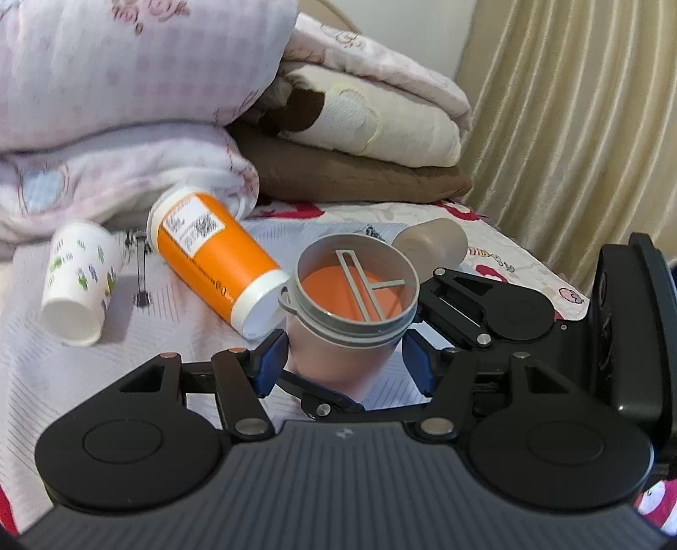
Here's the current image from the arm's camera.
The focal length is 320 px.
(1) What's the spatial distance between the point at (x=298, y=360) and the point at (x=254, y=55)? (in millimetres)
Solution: Around 325 millimetres, point to point.
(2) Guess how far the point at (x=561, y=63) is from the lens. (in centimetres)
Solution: The depth is 78.3 centimetres.
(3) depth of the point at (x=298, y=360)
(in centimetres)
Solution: Looks like 14.1 centimetres.
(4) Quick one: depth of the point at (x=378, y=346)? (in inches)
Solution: Depth: 4.9 inches.
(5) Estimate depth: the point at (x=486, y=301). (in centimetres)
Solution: Roughly 16.2 centimetres from the viewpoint.
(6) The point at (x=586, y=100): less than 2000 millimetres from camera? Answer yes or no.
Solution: yes
